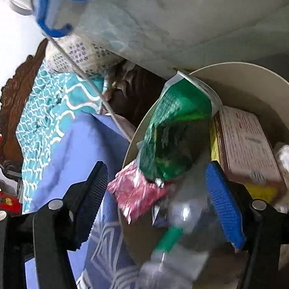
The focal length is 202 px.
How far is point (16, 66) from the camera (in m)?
1.863
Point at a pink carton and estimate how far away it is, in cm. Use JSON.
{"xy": [247, 150], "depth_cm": 14.1}
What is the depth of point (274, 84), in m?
0.137
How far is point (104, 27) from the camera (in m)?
0.256
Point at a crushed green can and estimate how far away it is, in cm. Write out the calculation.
Location: (176, 130)
Endpoints: (160, 179), (197, 85)
Span in the image = √((197 − 160)² + (179 − 85)²) = 101 px
True span ≈ 8.8 cm
Depth = focal length × true span / span in the image = 202 × 8.8 / 101 = 17.6 cm
